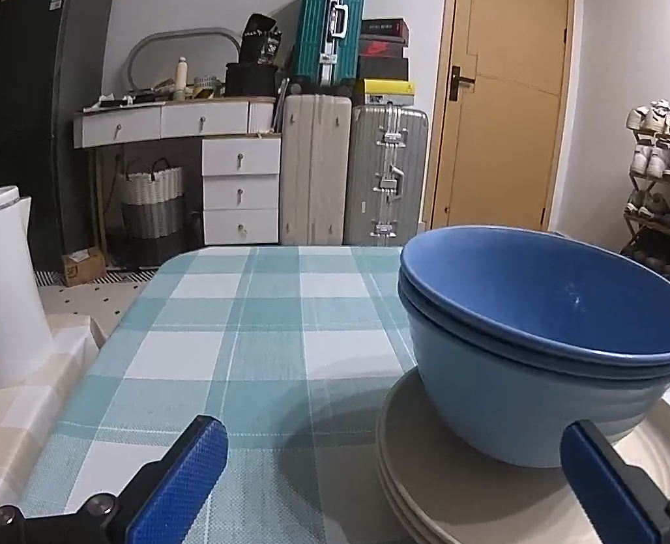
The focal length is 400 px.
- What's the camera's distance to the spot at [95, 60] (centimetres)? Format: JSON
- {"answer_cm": 191.2}
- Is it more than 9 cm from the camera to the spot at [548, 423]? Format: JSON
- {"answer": true}
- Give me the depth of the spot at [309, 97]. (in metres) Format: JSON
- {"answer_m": 1.957}
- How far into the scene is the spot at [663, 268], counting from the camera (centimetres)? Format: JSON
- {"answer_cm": 161.0}
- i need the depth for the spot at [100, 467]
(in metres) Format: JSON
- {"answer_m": 0.247}
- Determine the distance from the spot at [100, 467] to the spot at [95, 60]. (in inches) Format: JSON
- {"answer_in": 102.8}
